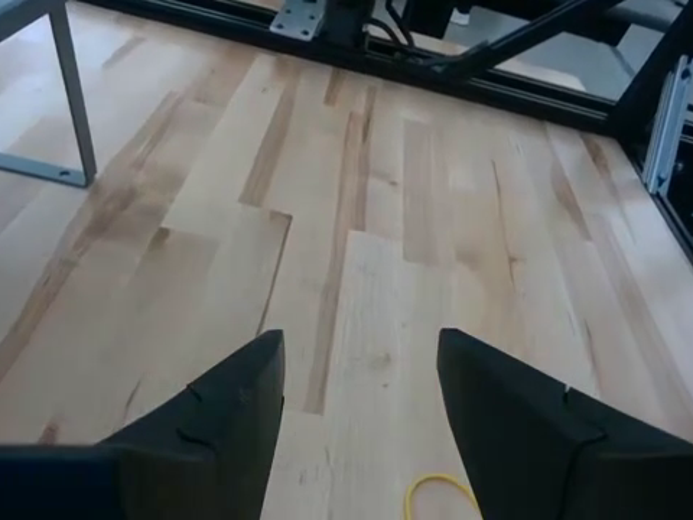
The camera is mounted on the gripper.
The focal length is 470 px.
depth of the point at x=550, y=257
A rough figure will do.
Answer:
Approximately 40 cm
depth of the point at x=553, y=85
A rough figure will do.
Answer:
Approximately 61 cm
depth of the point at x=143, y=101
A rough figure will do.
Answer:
Approximately 42 cm
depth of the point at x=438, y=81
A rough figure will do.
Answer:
Approximately 56 cm
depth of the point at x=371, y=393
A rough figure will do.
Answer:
Approximately 27 cm
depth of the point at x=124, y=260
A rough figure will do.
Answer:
Approximately 29 cm
